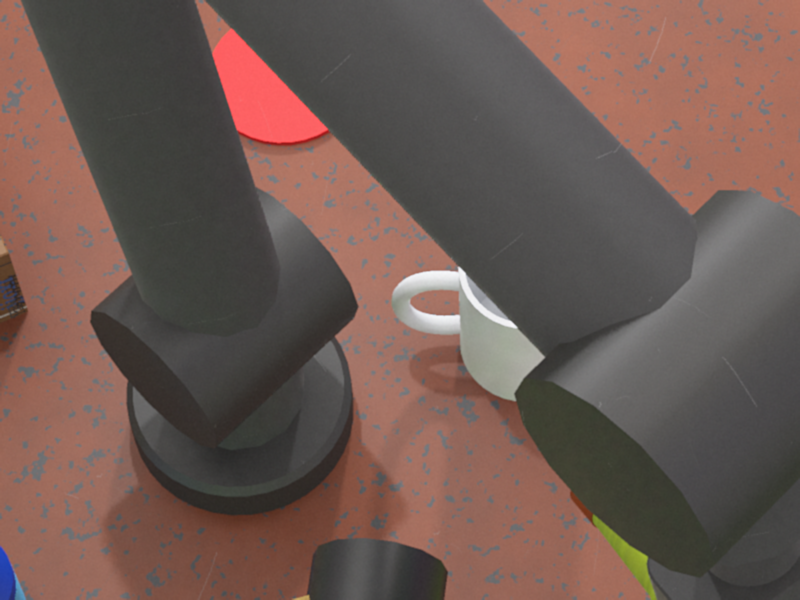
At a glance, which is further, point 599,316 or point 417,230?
point 417,230

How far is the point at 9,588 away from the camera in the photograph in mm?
1446

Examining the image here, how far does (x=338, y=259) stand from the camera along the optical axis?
1617mm

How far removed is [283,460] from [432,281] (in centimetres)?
12.4

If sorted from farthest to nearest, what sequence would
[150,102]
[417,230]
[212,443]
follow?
[417,230], [212,443], [150,102]

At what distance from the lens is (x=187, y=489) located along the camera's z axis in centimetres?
152.9

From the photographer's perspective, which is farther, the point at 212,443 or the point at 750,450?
the point at 212,443

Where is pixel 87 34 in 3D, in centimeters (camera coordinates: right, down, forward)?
(-13.2, -11.2, 120.6)

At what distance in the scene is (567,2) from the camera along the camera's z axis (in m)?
1.687

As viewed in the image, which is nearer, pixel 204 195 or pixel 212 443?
pixel 204 195

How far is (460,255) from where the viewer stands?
100.3 centimetres

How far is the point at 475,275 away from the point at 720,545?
0.418 ft

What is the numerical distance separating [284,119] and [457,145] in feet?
2.216

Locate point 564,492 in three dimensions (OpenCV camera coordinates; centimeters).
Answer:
(8.9, 10.4, 155.2)

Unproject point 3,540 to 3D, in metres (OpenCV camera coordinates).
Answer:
(-0.214, 0.130, 1.548)

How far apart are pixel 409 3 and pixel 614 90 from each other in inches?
26.73

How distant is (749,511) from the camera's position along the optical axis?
0.973m

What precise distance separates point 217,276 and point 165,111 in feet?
0.437

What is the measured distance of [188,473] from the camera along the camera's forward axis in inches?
60.01

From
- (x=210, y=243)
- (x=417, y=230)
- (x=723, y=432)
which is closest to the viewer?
(x=723, y=432)

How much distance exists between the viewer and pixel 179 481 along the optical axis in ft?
5.007

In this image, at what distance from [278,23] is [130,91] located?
0.252 meters

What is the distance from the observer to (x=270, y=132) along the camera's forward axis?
1.649m
